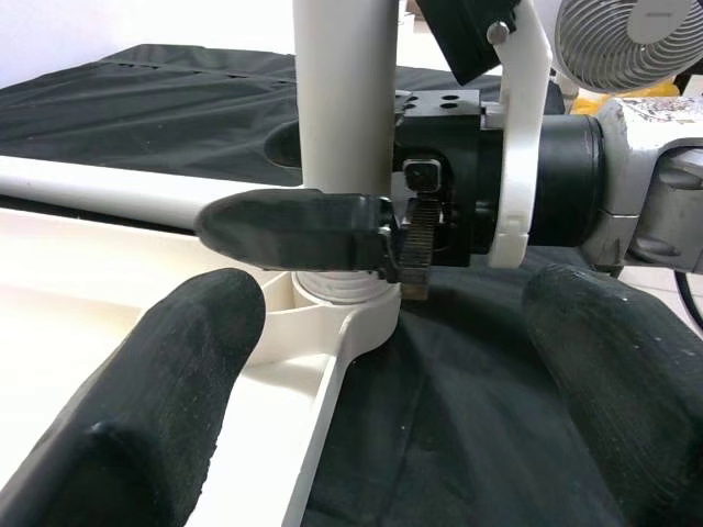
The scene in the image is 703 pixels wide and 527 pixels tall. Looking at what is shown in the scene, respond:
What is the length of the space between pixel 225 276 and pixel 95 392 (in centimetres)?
3.8

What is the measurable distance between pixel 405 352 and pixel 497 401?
4.9 cm

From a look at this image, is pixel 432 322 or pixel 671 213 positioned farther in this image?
pixel 432 322

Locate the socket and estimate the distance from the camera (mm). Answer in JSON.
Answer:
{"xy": [339, 312], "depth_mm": 193}

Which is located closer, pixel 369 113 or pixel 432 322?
pixel 369 113

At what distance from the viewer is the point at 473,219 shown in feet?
0.472

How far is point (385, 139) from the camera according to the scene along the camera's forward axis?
0.155m

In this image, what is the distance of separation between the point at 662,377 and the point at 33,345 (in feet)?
0.778

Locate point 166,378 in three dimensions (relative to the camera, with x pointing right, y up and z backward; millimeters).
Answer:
(-26, -18, -62)

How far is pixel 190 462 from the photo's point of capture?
2.56 inches

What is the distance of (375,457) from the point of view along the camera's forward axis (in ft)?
0.584

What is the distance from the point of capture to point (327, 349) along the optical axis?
0.664 ft

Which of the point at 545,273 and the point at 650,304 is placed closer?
the point at 650,304

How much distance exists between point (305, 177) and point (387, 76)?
0.049m

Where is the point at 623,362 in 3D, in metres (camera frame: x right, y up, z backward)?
(0.042, -0.017, -0.067)

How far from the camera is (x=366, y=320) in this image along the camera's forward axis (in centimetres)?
19.8

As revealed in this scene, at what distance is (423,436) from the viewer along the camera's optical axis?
0.186 metres

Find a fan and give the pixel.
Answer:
(627, 38)

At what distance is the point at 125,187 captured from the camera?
0.281 metres
